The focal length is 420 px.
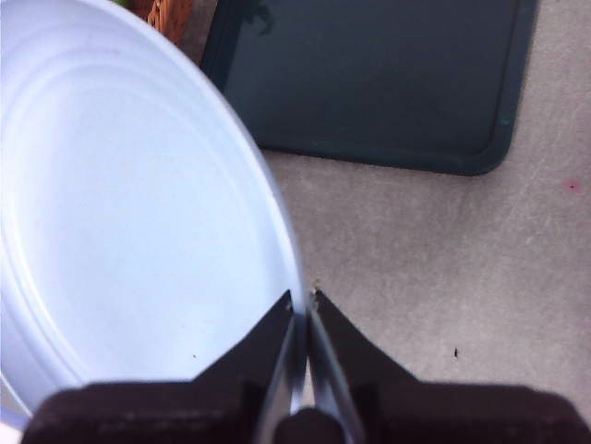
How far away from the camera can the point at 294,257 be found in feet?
0.37

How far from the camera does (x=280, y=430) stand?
7.3 cm

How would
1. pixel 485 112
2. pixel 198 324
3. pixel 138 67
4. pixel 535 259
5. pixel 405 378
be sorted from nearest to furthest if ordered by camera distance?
pixel 405 378
pixel 138 67
pixel 198 324
pixel 535 259
pixel 485 112

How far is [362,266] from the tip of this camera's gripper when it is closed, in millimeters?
191

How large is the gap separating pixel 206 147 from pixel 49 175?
83 millimetres

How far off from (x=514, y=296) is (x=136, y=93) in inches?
9.92

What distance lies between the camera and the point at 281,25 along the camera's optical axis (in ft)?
1.21

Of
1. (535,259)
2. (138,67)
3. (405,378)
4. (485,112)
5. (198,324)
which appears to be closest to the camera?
(405,378)

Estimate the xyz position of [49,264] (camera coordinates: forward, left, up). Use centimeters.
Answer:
(19.3, 11.7, -2.0)

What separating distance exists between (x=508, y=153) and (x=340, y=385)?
0.858ft

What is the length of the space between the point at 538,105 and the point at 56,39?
289mm

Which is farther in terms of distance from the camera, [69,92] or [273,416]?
[69,92]

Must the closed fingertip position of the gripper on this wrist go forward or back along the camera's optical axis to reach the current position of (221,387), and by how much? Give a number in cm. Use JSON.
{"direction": "back", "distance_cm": 6.5}

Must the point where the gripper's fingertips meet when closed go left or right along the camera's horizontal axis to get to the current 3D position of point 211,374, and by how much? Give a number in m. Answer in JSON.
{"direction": "left", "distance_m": 0.019}

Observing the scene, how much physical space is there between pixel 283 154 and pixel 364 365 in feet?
0.91

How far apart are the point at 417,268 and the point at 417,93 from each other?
132 mm

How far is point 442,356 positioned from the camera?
280 millimetres

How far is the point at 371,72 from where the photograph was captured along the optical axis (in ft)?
1.09

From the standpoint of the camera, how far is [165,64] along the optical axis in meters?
0.13

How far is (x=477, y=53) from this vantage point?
0.31 meters

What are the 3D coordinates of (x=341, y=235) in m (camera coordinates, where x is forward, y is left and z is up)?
(0.319, -0.029, -0.011)

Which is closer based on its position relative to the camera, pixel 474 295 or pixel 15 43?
pixel 15 43

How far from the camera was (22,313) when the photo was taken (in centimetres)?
20.0

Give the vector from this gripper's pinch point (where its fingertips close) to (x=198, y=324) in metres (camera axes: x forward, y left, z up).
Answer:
(0.047, 0.044, -0.013)

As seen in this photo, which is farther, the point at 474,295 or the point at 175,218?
the point at 474,295

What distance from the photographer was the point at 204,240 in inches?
6.18

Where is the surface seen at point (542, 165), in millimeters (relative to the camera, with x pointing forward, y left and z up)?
(283, -162, 38)
